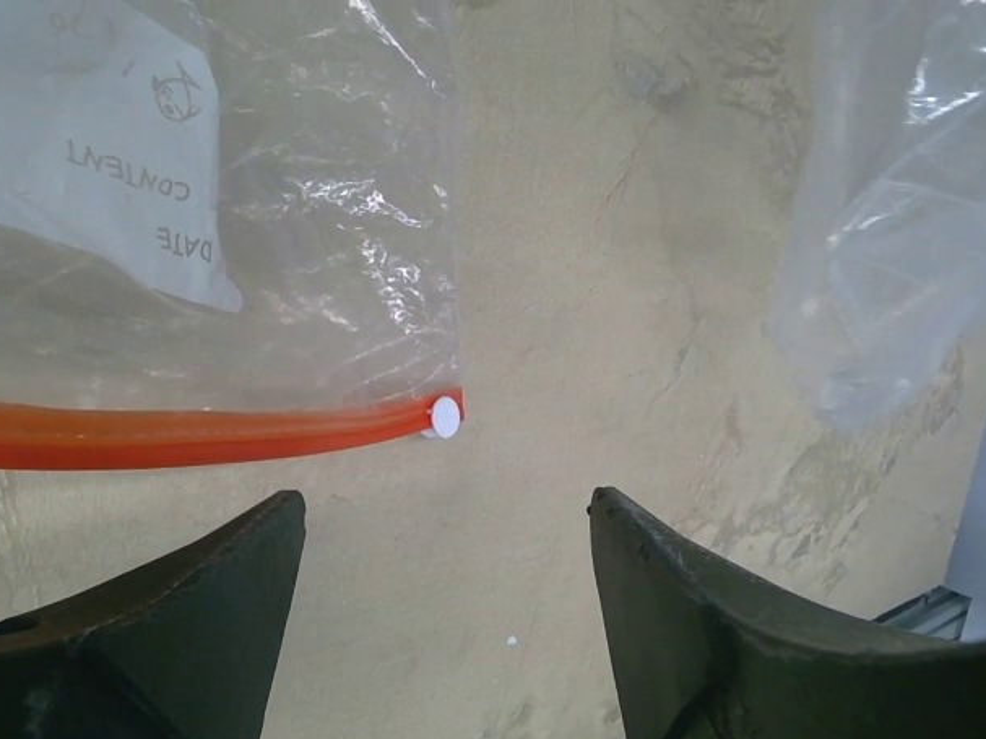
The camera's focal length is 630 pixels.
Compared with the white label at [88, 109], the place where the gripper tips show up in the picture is lower.
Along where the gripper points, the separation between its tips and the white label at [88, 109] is 2.3 cm.
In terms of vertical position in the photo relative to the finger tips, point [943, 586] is further down.
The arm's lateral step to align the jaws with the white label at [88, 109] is 5.6 cm left.
